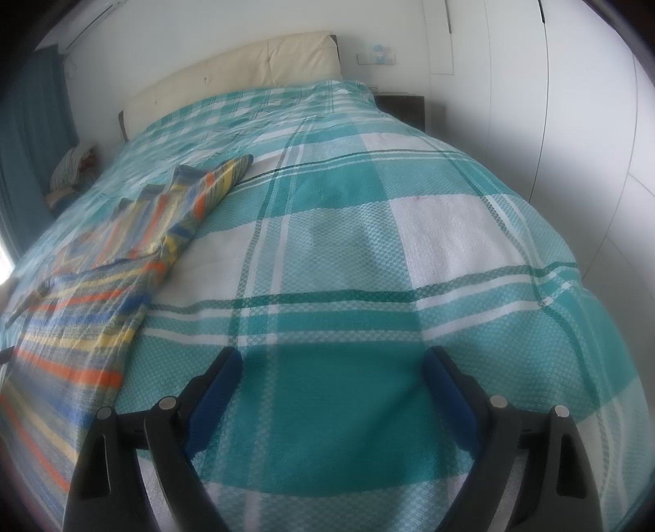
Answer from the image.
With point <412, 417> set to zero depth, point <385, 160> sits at 134 millimeters.
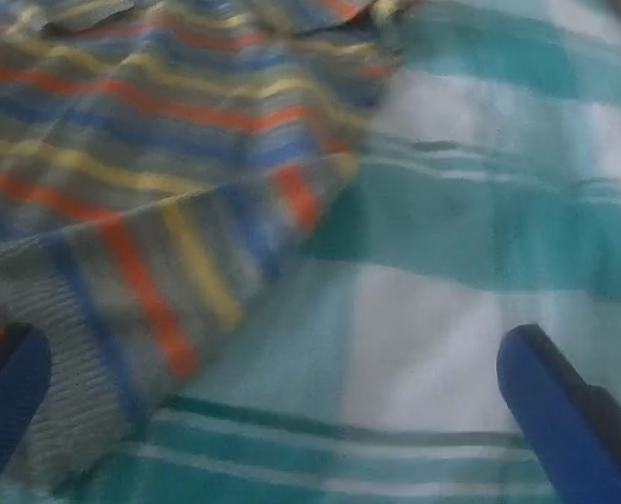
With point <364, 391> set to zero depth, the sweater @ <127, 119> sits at 55 millimeters.
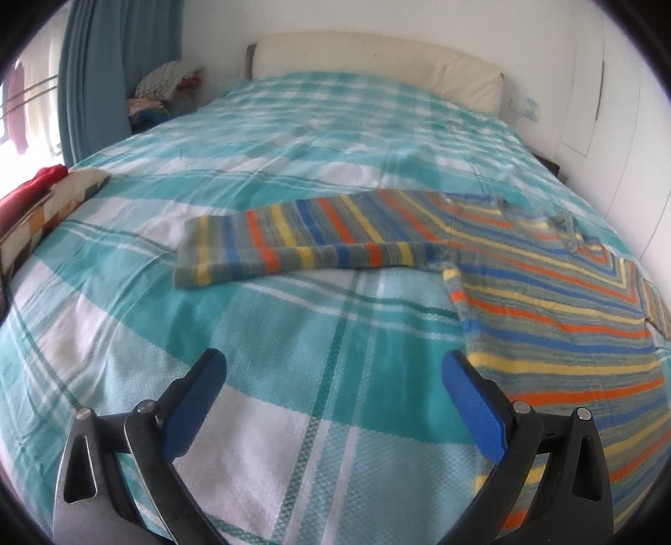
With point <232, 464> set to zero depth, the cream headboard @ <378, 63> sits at 1039 millimeters.
